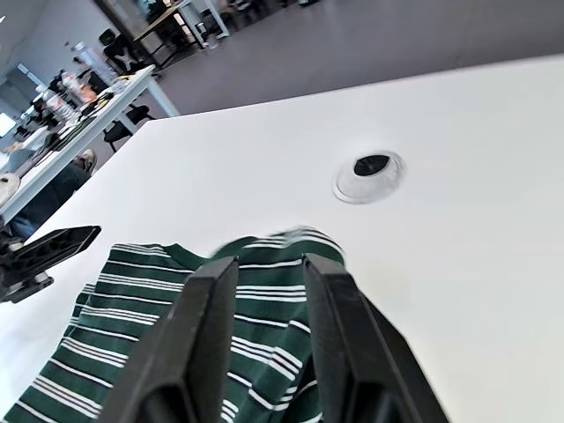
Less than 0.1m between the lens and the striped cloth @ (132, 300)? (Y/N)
N
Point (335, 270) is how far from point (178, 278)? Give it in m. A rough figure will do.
0.25
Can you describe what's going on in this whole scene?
A robot gripper with two dark fingers reaches over a green and white striped cloth on a white tabletop, with another black device poking in from the left. Farther along the table is a round fitting with a dark opening. The background is a tilted view of a room with a grey floor and a cluttered white desk.
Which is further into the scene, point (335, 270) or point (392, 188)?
point (392, 188)
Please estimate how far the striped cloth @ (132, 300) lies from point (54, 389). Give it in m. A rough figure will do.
0.11
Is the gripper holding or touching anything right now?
The dark gripper fingers are right over a bunched-up part of the striped fabric, but it isn't clear whether they are actually gripping it.
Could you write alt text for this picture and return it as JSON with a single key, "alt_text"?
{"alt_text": "Two dark gripper fingers above a crumpled green cloth with white stripes on a white table, with a cluttered desk in the background."}
